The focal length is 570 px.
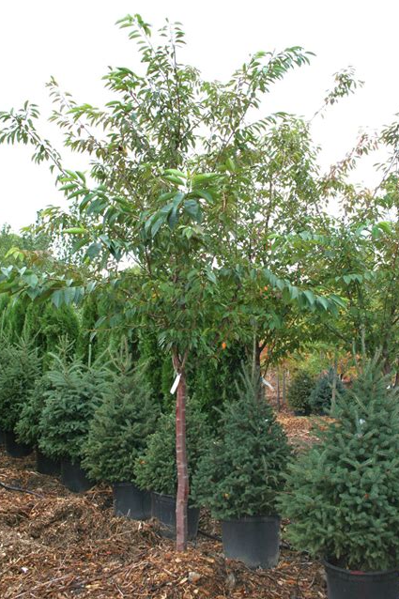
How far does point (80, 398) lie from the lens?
6.18 m

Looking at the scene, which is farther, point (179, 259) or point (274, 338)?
point (274, 338)

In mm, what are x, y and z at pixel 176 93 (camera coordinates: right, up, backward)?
(-163, 1430, -3894)

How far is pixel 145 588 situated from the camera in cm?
331

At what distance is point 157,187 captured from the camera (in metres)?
3.27

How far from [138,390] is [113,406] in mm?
309

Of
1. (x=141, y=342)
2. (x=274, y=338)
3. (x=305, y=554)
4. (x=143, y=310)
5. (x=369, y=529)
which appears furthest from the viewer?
(x=141, y=342)

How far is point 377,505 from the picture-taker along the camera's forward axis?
3.15 metres

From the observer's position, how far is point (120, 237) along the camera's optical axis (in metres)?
3.57

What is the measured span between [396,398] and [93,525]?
2.63 meters

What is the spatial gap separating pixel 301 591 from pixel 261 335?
7.58 ft

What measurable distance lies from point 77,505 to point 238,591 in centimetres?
195

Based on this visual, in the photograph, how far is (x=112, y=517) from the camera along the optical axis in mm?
4817

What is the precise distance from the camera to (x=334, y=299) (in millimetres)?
3139

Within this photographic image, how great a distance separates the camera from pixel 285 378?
14.6m

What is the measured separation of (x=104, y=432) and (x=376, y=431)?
2.76 m

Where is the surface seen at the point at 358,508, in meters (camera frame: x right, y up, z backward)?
(0.86, -1.14, -3.11)

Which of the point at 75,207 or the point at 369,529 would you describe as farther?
the point at 75,207

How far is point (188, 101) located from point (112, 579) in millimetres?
3189

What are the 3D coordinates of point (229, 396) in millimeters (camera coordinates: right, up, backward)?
(312, -1011, -5916)

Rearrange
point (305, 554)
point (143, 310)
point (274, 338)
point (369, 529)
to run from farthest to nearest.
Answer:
point (274, 338) > point (305, 554) > point (143, 310) > point (369, 529)

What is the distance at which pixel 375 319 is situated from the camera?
4.59 metres

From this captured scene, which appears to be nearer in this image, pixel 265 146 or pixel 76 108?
pixel 76 108
